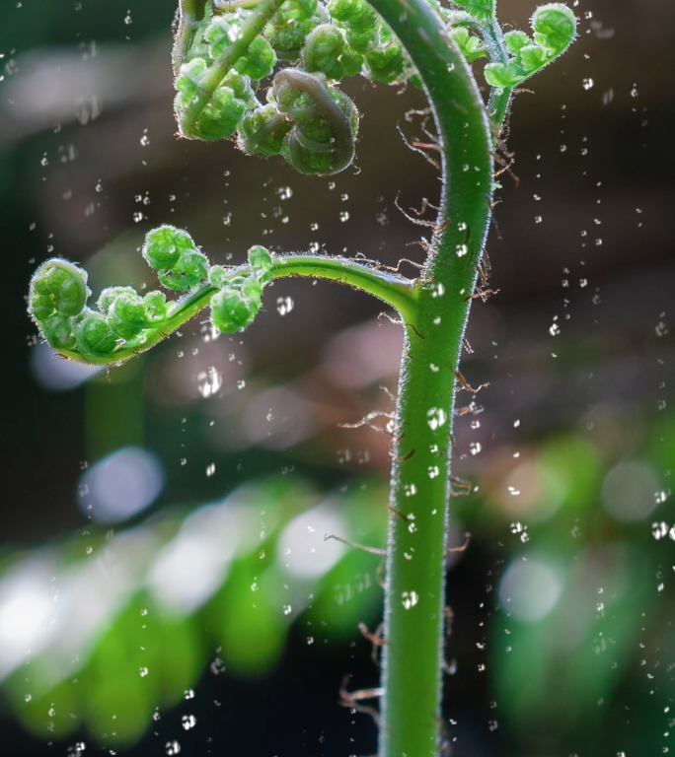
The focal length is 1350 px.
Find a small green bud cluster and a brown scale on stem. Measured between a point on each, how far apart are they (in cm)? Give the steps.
Small green bud cluster: pixel (137, 310), depth ~ 16.5 cm
Brown scale on stem: pixel (355, 545), depth ~ 18.7 cm
Offset in the image plane ~ 4.1 cm
Depth offset = 18.7 - 16.5 = 2.2 cm
Total distance = sqrt(offset in the image plane**2 + depth offset**2) = sqrt(4.1**2 + 2.2**2) = 4.7 cm
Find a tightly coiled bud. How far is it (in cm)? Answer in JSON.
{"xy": [310, 123], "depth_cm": 16.3}
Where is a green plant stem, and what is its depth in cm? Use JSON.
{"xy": [279, 269], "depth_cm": 16.4}
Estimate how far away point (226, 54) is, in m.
0.156
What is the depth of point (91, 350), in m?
0.167
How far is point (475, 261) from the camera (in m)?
0.161
